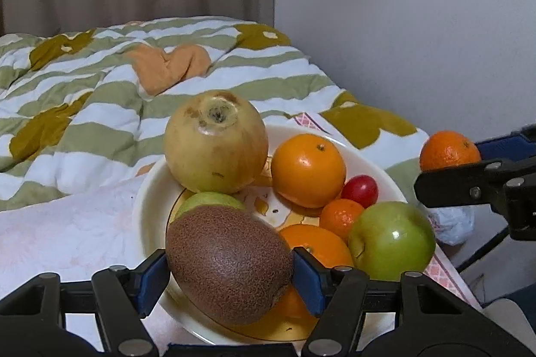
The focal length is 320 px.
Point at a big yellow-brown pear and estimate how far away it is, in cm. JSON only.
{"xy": [215, 141], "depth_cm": 19.1}
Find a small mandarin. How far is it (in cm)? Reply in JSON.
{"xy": [340, 218], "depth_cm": 20.9}
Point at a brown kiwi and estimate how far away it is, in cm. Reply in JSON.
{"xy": [230, 266], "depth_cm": 12.9}
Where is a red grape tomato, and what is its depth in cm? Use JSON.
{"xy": [360, 190], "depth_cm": 22.9}
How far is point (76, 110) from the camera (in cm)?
61.7
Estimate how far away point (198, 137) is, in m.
0.192
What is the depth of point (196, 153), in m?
0.194
